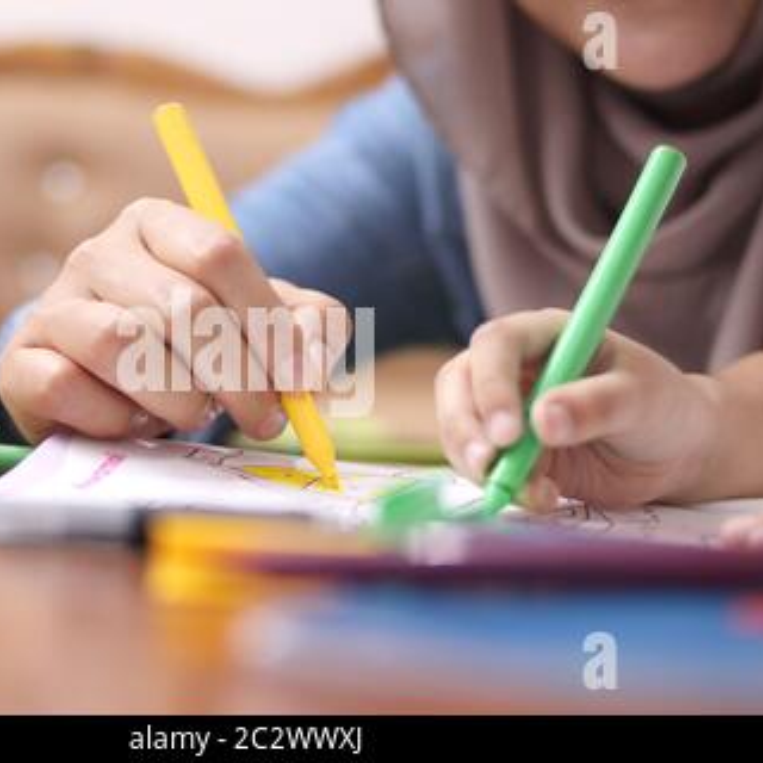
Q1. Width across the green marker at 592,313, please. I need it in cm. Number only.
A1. 1.1

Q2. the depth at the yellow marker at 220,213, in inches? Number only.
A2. 28.2

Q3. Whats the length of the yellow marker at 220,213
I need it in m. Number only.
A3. 0.145

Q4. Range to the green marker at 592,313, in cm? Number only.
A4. 62.3

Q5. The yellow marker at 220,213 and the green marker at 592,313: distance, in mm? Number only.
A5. 150

